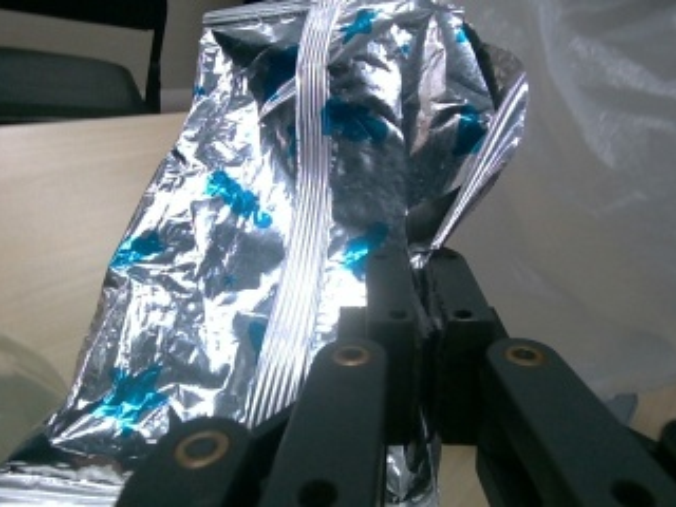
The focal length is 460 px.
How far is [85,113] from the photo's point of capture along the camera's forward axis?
105.0 centimetres

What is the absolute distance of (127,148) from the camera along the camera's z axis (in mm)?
460

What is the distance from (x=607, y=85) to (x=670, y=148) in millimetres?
28

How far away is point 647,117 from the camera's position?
0.454 feet

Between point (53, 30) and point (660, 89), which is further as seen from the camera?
point (53, 30)

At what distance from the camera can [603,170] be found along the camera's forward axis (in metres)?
0.148

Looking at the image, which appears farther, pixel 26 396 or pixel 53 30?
pixel 53 30

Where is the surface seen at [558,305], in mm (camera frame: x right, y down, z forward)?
(89, 21, 179)

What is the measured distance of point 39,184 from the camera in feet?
1.255

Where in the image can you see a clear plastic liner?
[660, 191]

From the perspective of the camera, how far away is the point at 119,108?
108.8 centimetres

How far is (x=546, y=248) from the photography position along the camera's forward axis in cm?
17.2

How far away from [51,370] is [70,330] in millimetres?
29

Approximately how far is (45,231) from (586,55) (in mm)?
353

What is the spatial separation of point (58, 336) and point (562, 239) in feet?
0.886

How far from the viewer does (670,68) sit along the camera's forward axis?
0.133 metres

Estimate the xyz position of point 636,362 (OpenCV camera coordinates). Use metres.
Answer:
(0.121, 0.044, 0.177)

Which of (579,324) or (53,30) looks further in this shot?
(53,30)
